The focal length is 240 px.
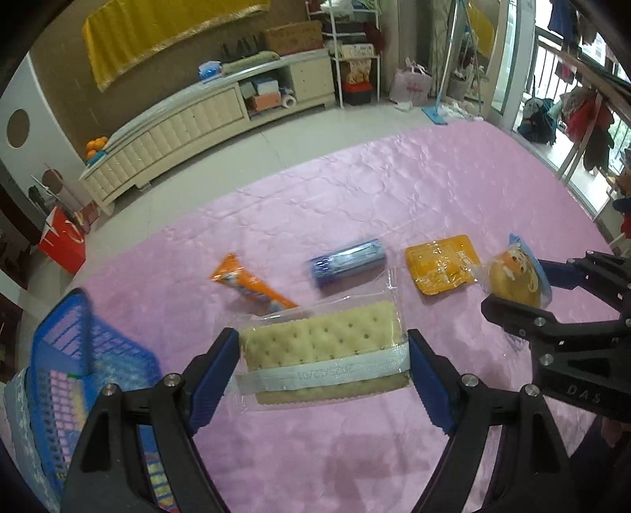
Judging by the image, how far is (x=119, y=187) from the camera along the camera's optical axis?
1.069 meters

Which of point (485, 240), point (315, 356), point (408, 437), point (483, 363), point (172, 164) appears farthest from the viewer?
point (172, 164)

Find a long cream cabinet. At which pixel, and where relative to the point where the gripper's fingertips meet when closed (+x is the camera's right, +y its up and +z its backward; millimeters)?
(189, 130), offset (-741, 804, -951)

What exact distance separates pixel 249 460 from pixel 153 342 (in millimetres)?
183

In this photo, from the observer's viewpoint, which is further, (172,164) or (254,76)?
(172,164)

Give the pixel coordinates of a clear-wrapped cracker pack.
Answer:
(321, 335)

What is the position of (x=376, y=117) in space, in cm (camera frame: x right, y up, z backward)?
(34.8, 89.2, -124.3)

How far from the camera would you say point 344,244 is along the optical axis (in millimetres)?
278

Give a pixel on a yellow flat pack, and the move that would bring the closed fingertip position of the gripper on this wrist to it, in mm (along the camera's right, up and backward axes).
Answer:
(442,264), offset (137, 35, -114)

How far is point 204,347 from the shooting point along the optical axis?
0.766 ft

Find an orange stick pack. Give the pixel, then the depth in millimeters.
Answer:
(252, 286), 229 millimeters

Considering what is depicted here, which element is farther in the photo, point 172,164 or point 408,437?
point 172,164

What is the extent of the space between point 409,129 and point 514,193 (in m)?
1.107

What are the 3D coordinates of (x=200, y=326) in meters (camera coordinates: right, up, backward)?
(-0.136, -0.070, -0.247)

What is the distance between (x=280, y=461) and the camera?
0.168 metres

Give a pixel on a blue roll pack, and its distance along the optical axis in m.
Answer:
(347, 262), 0.244 m

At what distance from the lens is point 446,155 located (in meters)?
0.347

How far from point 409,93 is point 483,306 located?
1.687 meters

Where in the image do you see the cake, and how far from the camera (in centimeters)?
(513, 276), 11.4 centimeters

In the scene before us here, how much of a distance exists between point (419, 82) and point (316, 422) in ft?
5.888

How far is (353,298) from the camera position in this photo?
0.242m

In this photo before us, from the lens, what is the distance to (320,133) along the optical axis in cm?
118.8

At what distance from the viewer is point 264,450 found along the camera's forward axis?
0.174 m
